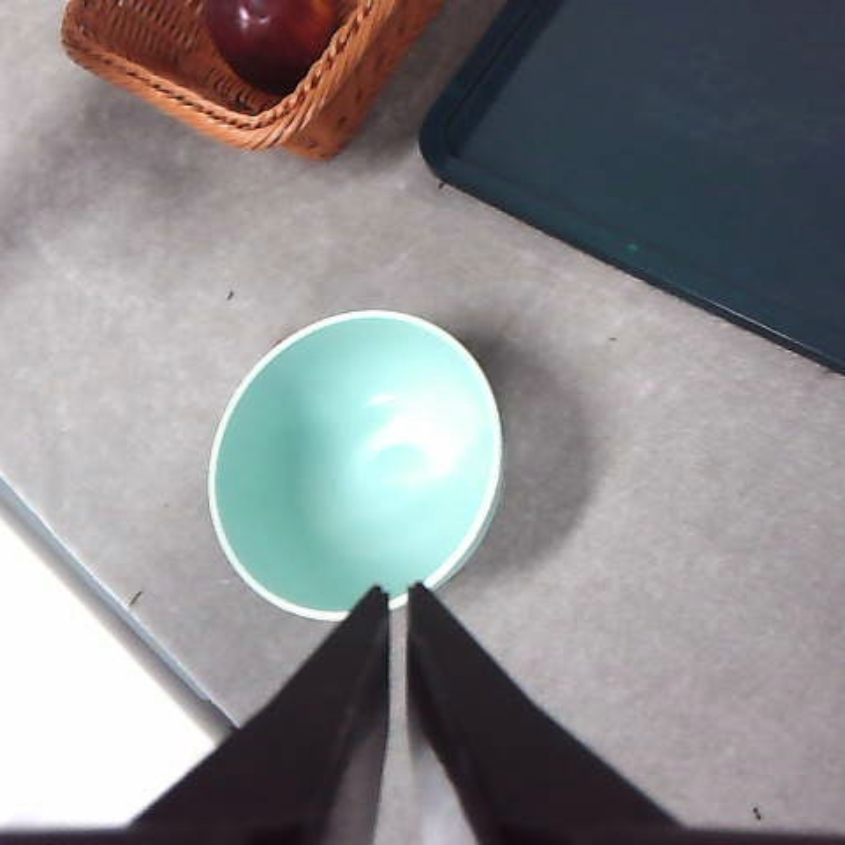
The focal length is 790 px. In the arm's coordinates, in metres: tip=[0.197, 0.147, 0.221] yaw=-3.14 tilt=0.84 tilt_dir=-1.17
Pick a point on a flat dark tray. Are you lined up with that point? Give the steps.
Flat dark tray: pixel (733, 159)
Where the gripper would land if it went straight down: (607, 691)
Gap right in the image ≈ 0.072 m
Gap up in the image ≈ 0.210 m
Image right, in the arm's axes = (cos(yaw), sin(yaw)) = (cos(-3.14), sin(-3.14)) = (-1.000, -0.002)
Image up, in the arm's axes = (-sin(yaw), cos(yaw)) = (0.002, -1.000)
Move = gap right × image right + gap up × image up = 0.072 × (-1.000, -0.002) + 0.210 × (0.002, -1.000) = (-0.072, -0.210) m
Target = tip + move = (0.197, 0.147) + (-0.072, -0.210) = (0.125, -0.063) m
Distance to move = √((-0.072)² + (-0.210)²) = 0.222 m
Lined up (within 0.02 m)? 0.222 ≥ 0.02, so no
